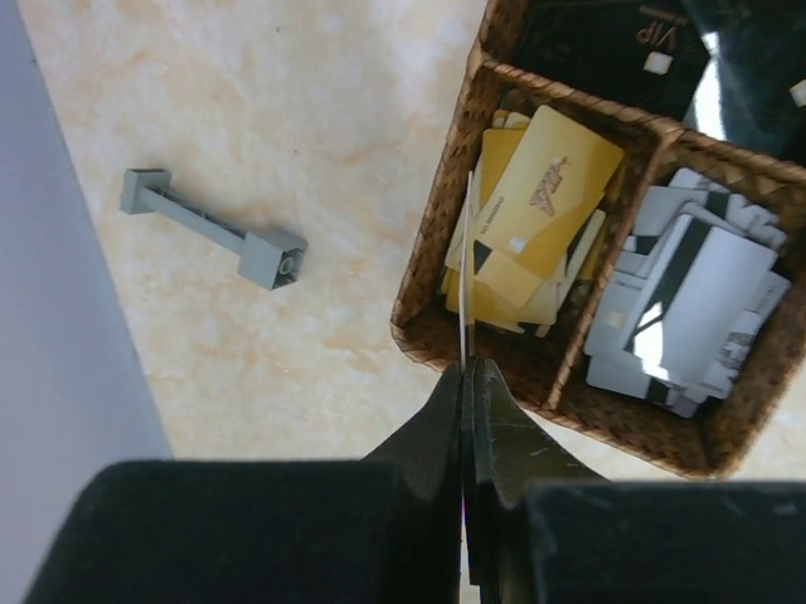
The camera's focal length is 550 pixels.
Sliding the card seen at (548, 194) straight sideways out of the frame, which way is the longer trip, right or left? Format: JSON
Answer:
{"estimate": "left"}
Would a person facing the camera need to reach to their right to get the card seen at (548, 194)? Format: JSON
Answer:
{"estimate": "no"}
